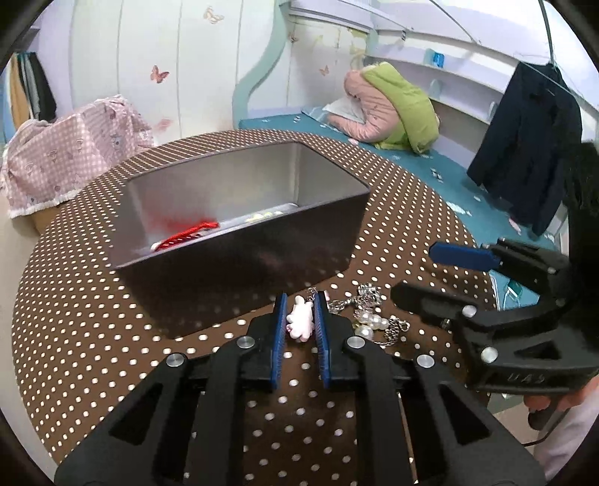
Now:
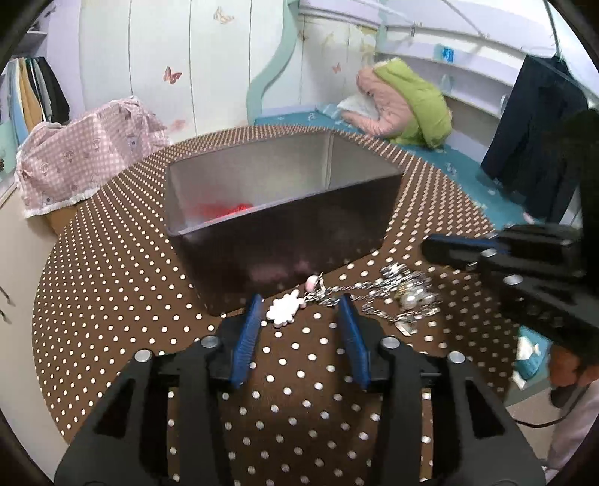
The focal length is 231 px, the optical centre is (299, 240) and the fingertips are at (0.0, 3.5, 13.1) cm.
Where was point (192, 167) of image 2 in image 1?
[153, 182]
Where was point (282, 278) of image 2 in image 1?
[239, 303]
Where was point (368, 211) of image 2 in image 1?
[334, 231]
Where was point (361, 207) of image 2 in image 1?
[326, 228]
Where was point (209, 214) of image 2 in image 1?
[169, 235]
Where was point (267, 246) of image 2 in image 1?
[222, 272]
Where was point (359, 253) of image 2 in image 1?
[324, 274]
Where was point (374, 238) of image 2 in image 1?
[341, 258]
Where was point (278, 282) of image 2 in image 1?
[234, 307]
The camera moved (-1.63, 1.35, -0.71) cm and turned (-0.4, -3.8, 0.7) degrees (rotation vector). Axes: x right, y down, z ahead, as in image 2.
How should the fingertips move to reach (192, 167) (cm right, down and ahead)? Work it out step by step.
Match in image 1: (153, 182)
Lens distortion: too large to triangulate
Depth ≈ 15.0 cm
Right of the camera ≈ -7.8 cm
Down from the camera ≈ -5.4 cm
Offset = (right, down, depth) - fingertips = (-7.8, -5.4, 15.0) - (0.0, 3.5, 13.1) = (-7.8, -8.9, 1.9) cm
Would the fingertips close on that exact spot? no
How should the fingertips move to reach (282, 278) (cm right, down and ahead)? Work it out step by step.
Match in image 1: (239, 303)
Lens distortion: too large to triangulate
Depth ≈ 13.7 cm
Right of the camera = (x - centre x) · depth / focal length = (282 - 299) · 13.7 / 231 = -1.0 cm
Down from the camera = (y - centre y) · depth / focal length = (278 - 240) · 13.7 / 231 = 2.3 cm
Offset = (right, down, depth) - fingertips = (-1.0, 2.3, 13.7) - (0.0, 3.5, 13.1) = (-1.0, -1.2, 0.6) cm
Would the fingertips close on that exact spot? maybe
